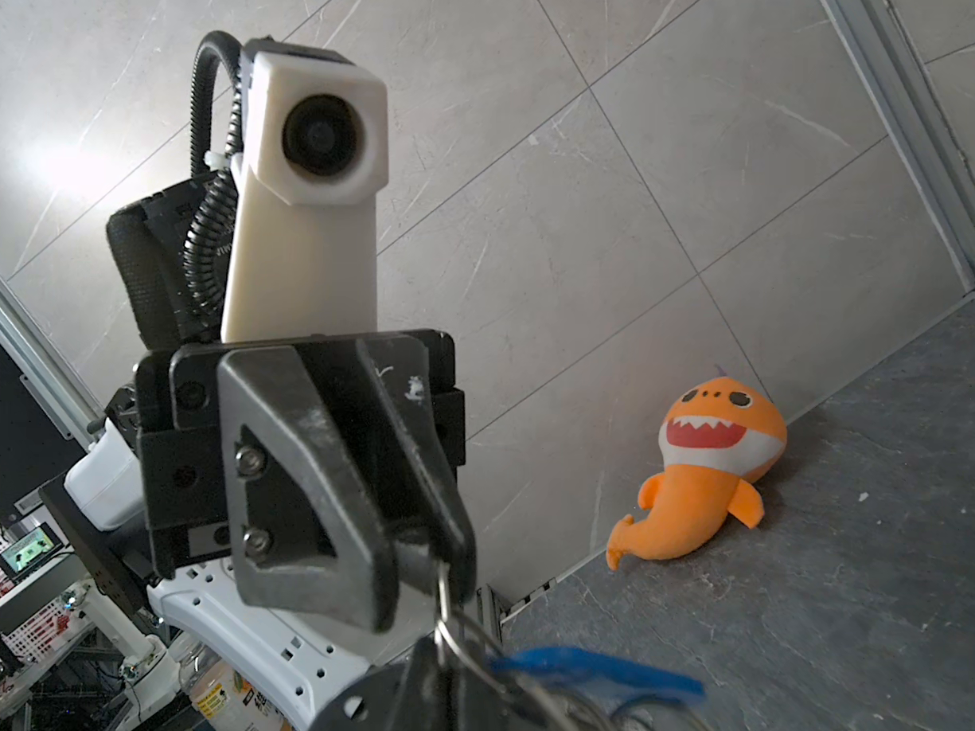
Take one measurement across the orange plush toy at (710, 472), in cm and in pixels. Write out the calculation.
Physical size ≈ 18.4 cm
Opposite edges: (671, 558), (749, 388)
Size in pixels = √((749 − 671)² + (558 − 388)²) = 187 px
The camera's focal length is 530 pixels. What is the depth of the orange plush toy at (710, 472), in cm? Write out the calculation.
Distance = focal length × physical size / size in pixels = 530 × 18.4 / 187 = 52.1 cm
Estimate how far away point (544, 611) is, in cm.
61.7
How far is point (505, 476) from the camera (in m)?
0.72
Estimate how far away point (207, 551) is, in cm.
16.8
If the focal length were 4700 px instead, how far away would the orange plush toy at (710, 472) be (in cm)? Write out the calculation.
Distance = focal length × physical size / size in pixels = 4700 × 18.4 / 187 = 462.5 cm
